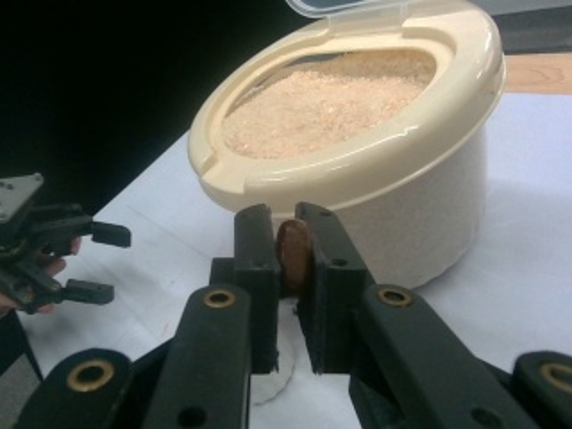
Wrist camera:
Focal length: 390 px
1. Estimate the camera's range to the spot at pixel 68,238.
Roughly 14.6in
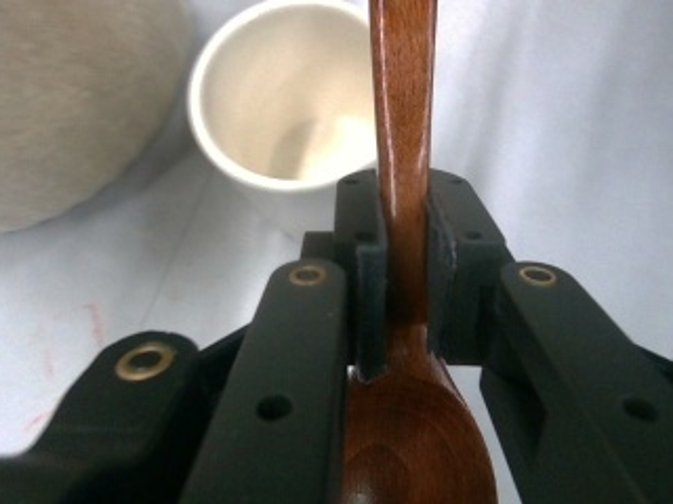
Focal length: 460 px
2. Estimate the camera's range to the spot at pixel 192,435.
Roughly 2.4in
